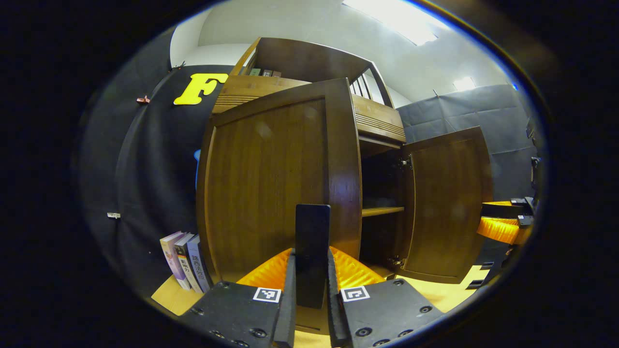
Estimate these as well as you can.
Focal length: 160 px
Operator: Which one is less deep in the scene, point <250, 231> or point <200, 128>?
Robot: point <250, 231>
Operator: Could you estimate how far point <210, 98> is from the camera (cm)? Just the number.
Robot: 62.9
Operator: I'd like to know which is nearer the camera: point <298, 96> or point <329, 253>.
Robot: point <329, 253>
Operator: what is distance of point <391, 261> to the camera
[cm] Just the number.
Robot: 42.2
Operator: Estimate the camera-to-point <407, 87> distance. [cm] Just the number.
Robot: 160.1
